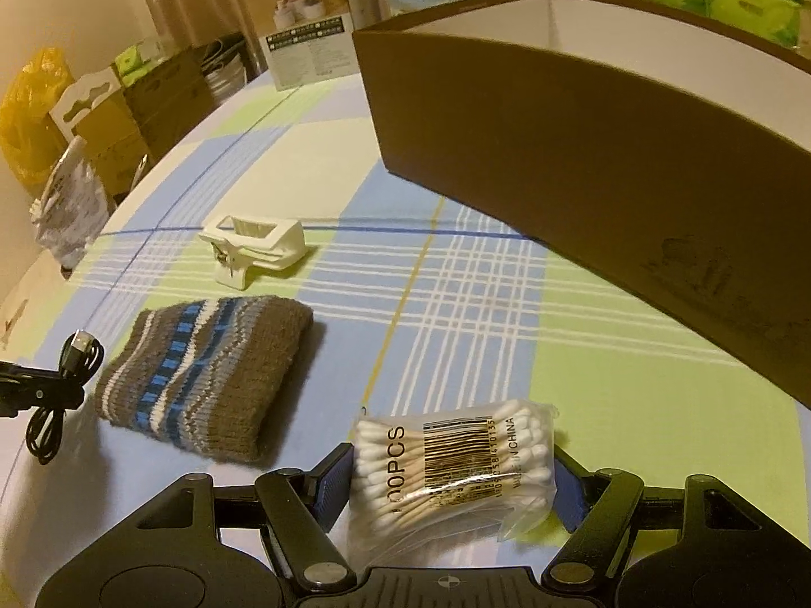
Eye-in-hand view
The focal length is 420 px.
**Is the brown box @ x=678, y=154's pixel x-coordinate less than half the image width?**
no

**Would cropping away the left half of the photo leave the part of the brown box @ x=678, y=154 in it?**
yes

